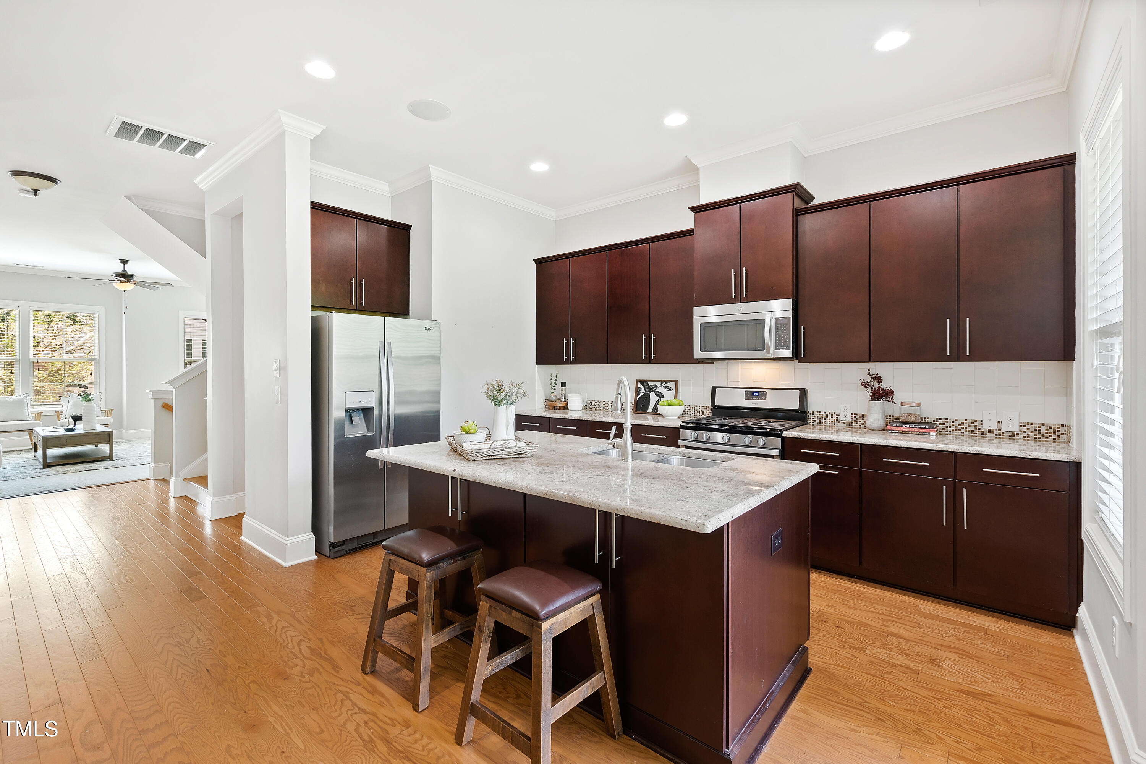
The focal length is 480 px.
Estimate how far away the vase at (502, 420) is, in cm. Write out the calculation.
Endpoints: (503, 405), (503, 440)
Physical size: about 19.9 cm
Size in the image = 440 - 405 = 35 px
Depth = focal length * physical size / size in the image = 480 * 19.9 / 35 = 272.9 cm
